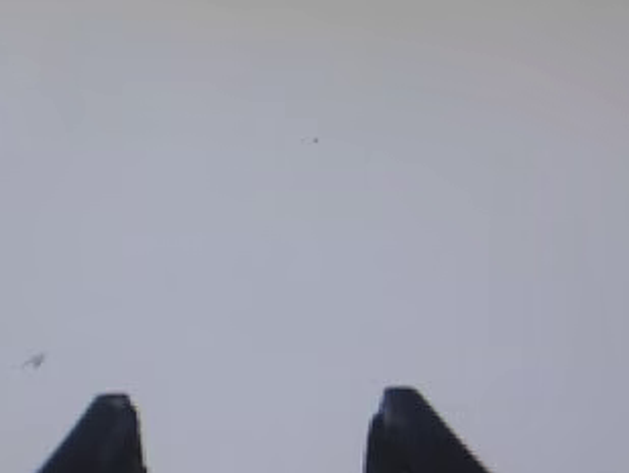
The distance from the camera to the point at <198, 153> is 41.9 cm.
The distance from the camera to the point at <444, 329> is 37.4 cm.
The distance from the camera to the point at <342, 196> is 40.8 cm.
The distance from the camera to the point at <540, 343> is 37.2 cm.
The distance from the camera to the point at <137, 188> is 40.7 cm.
